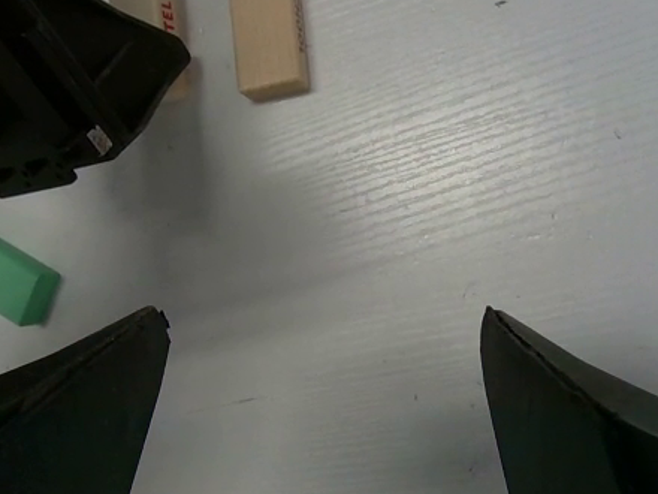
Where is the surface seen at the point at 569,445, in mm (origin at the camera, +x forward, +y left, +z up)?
(90, -38, -31)

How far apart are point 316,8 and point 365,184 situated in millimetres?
85

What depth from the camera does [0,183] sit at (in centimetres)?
22.9

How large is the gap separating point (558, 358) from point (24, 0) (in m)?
0.19

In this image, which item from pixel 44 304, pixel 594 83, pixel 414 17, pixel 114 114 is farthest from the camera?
pixel 44 304

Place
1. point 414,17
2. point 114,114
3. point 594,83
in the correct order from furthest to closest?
point 414,17 → point 594,83 → point 114,114

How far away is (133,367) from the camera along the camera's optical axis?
0.418 feet

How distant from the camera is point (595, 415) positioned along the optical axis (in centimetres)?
8.2

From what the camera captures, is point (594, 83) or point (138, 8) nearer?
point (594, 83)

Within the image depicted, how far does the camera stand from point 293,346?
0.27 metres

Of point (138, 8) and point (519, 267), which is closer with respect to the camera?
point (519, 267)

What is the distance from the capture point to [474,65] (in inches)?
9.76

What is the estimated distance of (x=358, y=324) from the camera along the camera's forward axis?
26.0cm

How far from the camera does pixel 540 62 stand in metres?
0.24

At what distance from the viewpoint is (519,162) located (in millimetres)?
242

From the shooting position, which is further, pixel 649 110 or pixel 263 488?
pixel 263 488

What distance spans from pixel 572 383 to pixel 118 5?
262 millimetres

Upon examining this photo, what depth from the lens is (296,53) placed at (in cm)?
25.8

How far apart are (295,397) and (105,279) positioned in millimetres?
115

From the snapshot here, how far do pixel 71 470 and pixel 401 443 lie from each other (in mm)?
179

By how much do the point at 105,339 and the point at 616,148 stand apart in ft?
0.67

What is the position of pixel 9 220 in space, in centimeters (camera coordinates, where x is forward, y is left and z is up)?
(31.8, 17.1, 1.4)

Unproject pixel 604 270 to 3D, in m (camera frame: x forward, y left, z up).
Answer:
(0.231, -0.111, -0.009)
